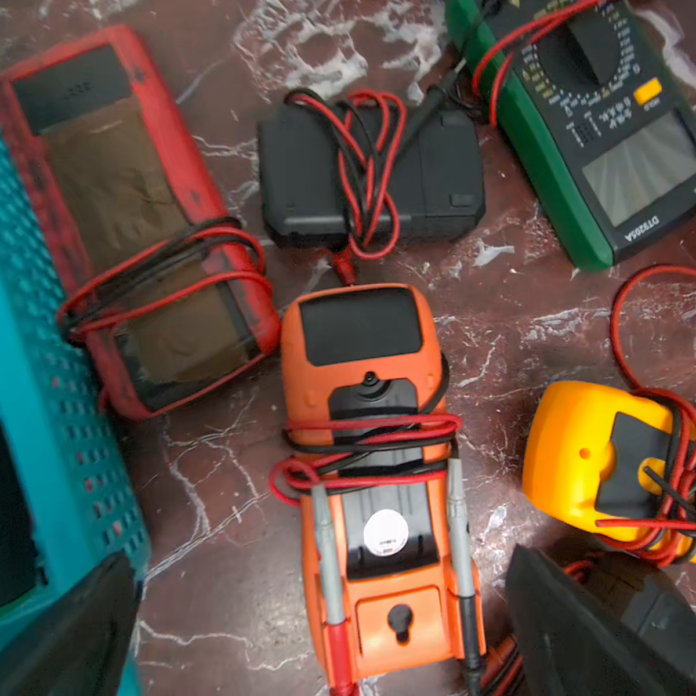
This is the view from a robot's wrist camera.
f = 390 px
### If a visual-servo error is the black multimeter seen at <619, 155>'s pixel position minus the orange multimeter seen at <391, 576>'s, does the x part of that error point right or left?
Right.

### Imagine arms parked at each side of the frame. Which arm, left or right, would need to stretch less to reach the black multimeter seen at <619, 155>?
Right.

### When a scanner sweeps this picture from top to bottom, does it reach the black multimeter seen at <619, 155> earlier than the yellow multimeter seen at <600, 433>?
Yes.

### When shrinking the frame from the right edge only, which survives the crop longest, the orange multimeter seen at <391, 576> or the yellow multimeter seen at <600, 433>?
The orange multimeter.

